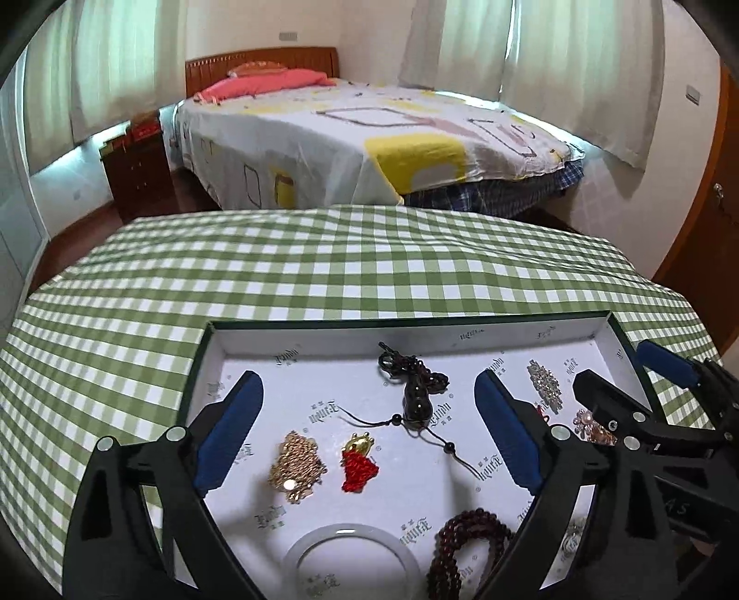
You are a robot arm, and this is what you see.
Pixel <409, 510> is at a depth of 123 mm.
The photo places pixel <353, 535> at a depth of 109 mm.
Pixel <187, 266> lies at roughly 251 mm from the camera.
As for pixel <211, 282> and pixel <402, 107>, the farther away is pixel <402, 107>.
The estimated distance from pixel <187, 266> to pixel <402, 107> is 752 mm.
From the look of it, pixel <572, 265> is 322 mm from the camera.
